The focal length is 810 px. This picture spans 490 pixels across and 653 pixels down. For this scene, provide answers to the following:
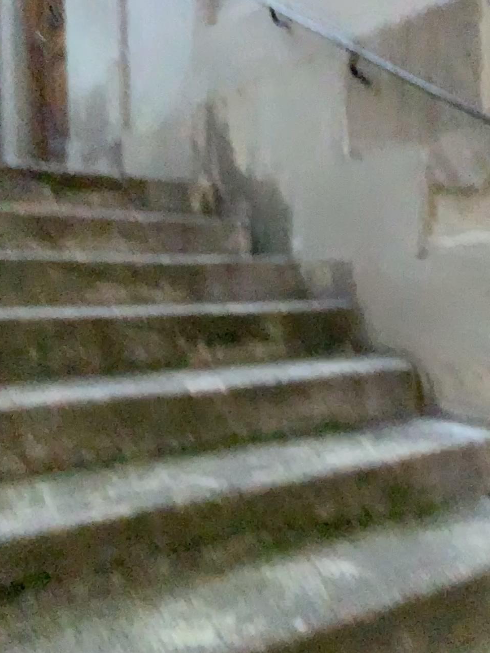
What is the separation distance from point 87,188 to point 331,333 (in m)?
1.12

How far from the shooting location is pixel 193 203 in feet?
10.4

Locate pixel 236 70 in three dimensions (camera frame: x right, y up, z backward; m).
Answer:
(-0.04, 1.00, -3.19)

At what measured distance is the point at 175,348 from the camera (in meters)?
2.30

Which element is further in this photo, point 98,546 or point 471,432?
point 471,432

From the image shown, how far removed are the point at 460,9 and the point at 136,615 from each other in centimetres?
176

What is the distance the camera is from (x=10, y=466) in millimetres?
1615

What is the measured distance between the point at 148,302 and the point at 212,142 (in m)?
1.11

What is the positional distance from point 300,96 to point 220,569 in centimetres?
180

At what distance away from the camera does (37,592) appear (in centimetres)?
136

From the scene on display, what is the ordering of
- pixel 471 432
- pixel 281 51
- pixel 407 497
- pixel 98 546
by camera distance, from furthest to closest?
pixel 281 51 → pixel 471 432 → pixel 407 497 → pixel 98 546

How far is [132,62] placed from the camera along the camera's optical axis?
388cm

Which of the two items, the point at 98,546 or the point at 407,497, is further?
the point at 407,497

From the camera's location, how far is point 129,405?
1.91 metres

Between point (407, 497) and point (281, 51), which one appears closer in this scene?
point (407, 497)

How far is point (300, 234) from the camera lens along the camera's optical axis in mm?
2881

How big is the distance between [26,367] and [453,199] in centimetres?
123

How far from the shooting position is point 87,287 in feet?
8.06

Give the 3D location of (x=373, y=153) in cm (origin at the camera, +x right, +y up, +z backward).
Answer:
(40, 53, -251)

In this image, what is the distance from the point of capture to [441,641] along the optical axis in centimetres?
155

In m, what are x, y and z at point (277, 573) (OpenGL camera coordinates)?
(0.06, -0.48, -1.57)

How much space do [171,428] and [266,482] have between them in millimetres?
292

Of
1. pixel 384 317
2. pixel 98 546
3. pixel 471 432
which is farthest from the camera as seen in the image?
pixel 384 317
